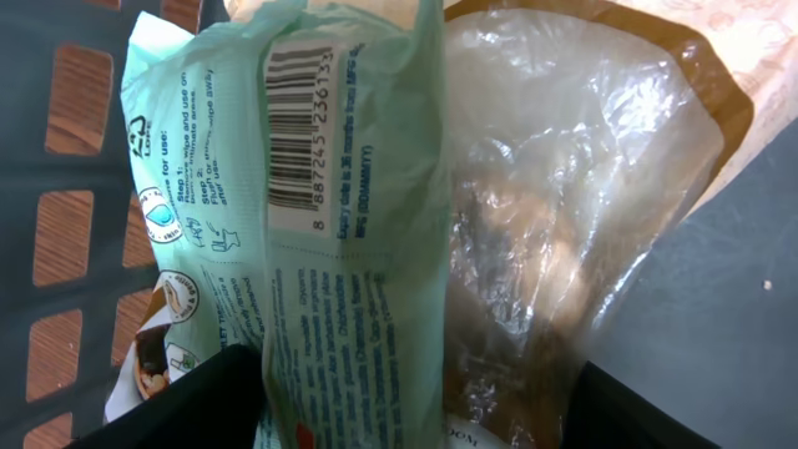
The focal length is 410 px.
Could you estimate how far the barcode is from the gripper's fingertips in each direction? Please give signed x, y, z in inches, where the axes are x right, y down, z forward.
[-0.6, -2.3, -1.1]
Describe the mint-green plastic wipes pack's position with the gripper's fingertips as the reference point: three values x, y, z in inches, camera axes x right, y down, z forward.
[-0.7, -2.1, -1.0]
